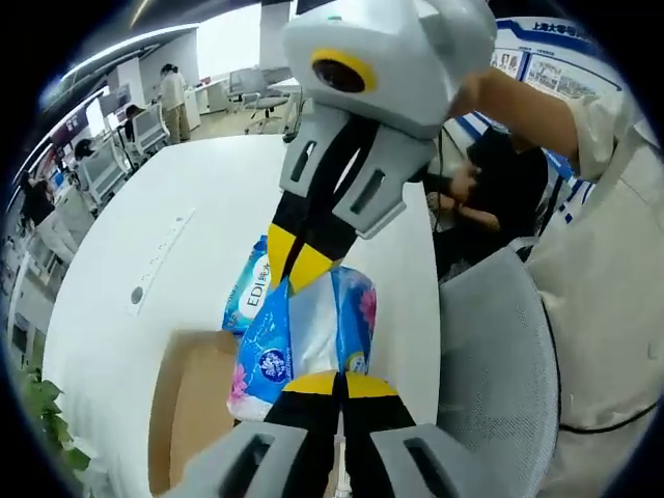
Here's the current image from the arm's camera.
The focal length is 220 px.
[request] Estimate the camera's range to the soft blue tissue pack at x=306, y=337. Use cm. Round it.
[reply] The soft blue tissue pack at x=306, y=337 appears at a camera distance of 13 centimetres.
[request] The shoe box at x=192, y=410 is less than 8.4 centimetres from camera, true?
[reply] No.
[request] depth of the spot at pixel x=474, y=143 relative to the white table at x=187, y=198, how much more
Use cm. Round it.
[reply] The additional distance from the camera to the spot at pixel x=474, y=143, beyond the white table at x=187, y=198, is 39 centimetres.
[request] More than 20 centimetres between the camera and the spot at pixel x=468, y=294?
[reply] Yes.
